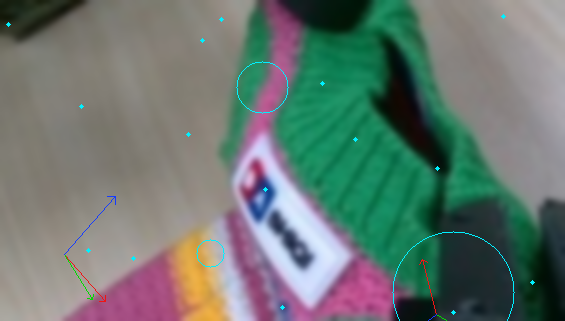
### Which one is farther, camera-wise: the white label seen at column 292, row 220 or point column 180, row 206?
point column 180, row 206

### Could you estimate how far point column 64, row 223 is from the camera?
29.5 cm

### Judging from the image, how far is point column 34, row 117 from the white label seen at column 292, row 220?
21.6 cm

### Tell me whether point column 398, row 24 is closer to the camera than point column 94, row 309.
yes

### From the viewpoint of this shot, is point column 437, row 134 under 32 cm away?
yes

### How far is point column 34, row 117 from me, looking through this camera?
34.1 cm

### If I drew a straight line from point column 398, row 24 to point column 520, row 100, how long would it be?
7.8 cm

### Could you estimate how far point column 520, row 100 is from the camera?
23.1 cm

